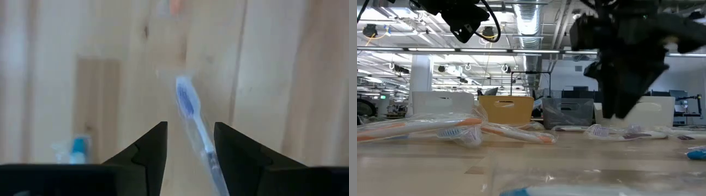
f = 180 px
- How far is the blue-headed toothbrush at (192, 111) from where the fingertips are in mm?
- 36 mm.
